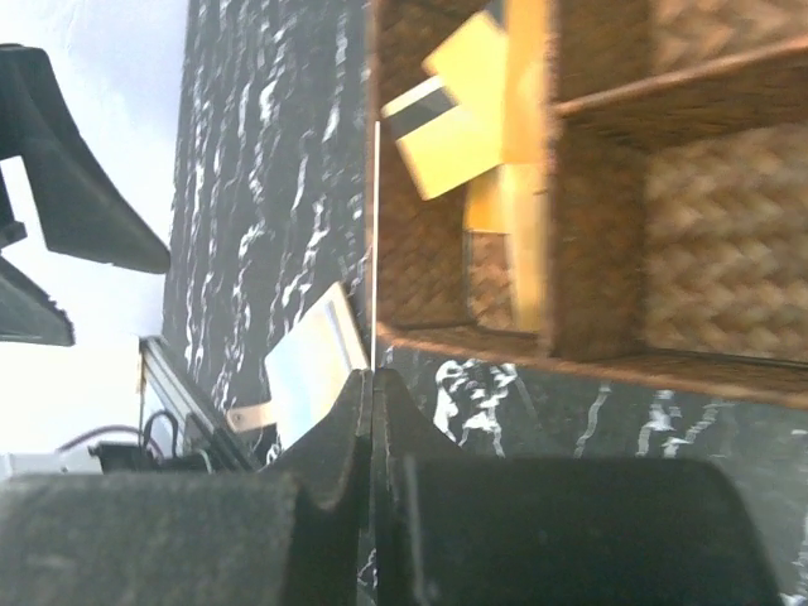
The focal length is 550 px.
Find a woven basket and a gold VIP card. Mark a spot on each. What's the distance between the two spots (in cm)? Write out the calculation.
Woven basket: at (732, 284), depth ≈ 22.6 cm
Gold VIP card: at (450, 152), depth ≈ 26.9 cm
Difference in the image plane ≈ 13.1 cm
Depth difference = 26.9 - 22.6 = 4.3 cm
Distance = sqrt(difference in the image plane^2 + depth difference^2) = sqrt(13.1^2 + 4.3^2) = 13.8 cm
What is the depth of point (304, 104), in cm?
48.5
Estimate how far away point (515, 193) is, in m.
0.264
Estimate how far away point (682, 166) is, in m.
0.239
